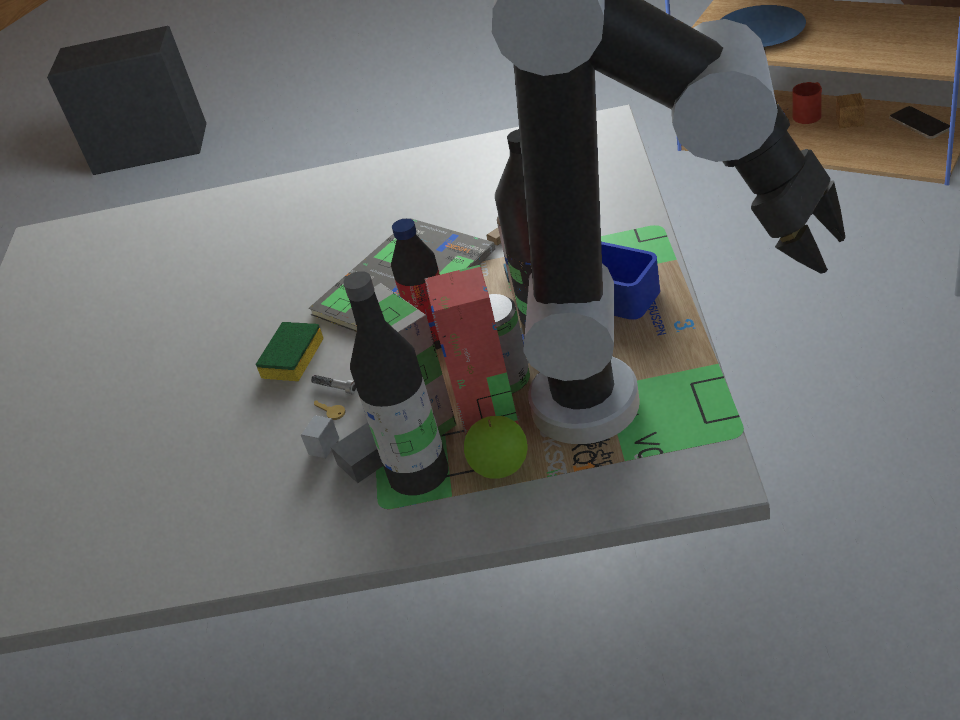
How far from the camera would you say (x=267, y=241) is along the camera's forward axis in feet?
6.185

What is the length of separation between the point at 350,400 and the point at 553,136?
541 millimetres

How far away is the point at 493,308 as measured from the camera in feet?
4.752

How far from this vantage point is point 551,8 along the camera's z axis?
105.4 cm

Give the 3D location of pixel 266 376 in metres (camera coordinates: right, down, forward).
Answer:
(-0.296, 0.023, 1.616)

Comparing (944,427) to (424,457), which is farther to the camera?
(944,427)

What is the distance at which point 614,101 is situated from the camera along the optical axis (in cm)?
327.4

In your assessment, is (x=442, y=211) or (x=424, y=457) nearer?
(x=424, y=457)

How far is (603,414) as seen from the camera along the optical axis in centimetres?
139.8

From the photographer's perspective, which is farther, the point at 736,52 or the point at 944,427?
the point at 944,427

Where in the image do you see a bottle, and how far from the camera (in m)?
(393, 396), 1.298 m

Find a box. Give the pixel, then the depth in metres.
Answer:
(470,345), 1.341 metres

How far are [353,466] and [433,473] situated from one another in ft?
0.336

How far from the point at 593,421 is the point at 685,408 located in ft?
0.404

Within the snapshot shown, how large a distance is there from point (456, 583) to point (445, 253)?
667mm

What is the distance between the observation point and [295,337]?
64.35 inches

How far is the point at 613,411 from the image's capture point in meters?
1.399

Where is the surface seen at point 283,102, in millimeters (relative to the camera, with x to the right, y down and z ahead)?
(-614, -805, 3644)

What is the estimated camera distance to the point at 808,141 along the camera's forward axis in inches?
115.20
